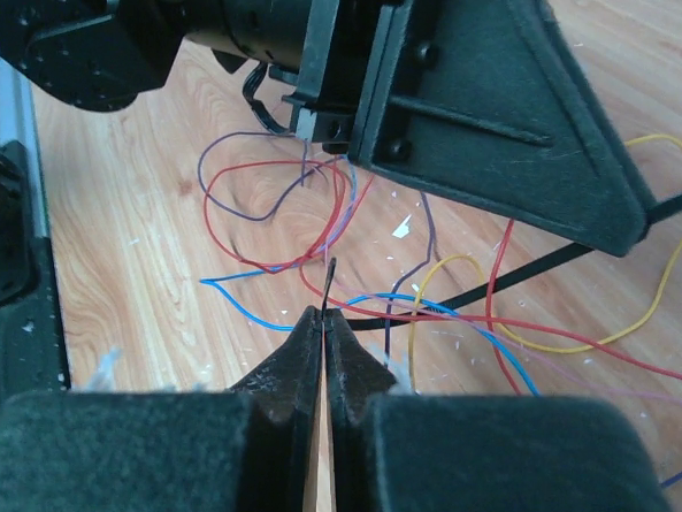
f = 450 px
1. What distance separates the spot at x=220, y=10 from the camera (centimetres)? Format: JSON
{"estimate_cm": 17.0}
2. How far into the scene is the spot at x=498, y=81, counting from the camera (centimetres)? Format: JSON
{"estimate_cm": 12.8}
3. What is the distance between the camera and the spot at x=90, y=158 (centimetres)? Format: JSON
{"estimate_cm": 39.4}
4. Let me know the depth of the spot at x=316, y=329. In centimetres, please. Format: JSON
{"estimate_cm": 12.1}
5. Between the spot at x=680, y=412 and the spot at x=206, y=272, how much farther out is the latter (centimetres)? Format: JSON
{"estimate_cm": 10.0}
6. what depth is the spot at x=299, y=277 at
In centimetres, please. Format: JSON
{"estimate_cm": 27.4}
7. How far are the spot at x=220, y=10 and the spot at x=498, y=81 from each other (centimetres)? Format: JSON
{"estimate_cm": 11.0}
